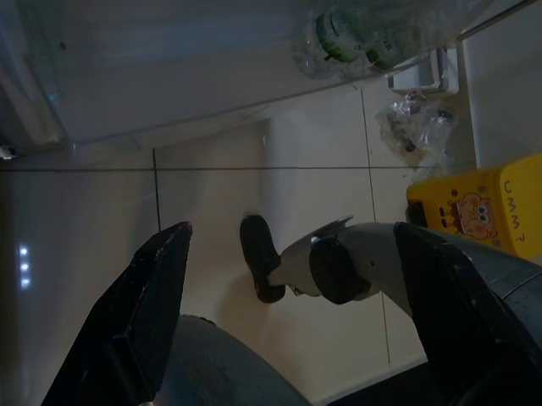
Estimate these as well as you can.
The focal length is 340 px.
I want to know how far the spot at pixel (504, 141) is from the camera. I need it in inches. -> 37.3 in
Check: the spot at pixel (465, 50) nearer than 70 in to camera? -> yes
Tell me the distance between the camera and the spot at pixel (476, 213). I need it in inches. -> 31.4 in
What's the front-to-back distance from the spot at pixel (172, 313) to the spot at pixel (468, 135), relative to the camera (inches)? -> 37.6 in
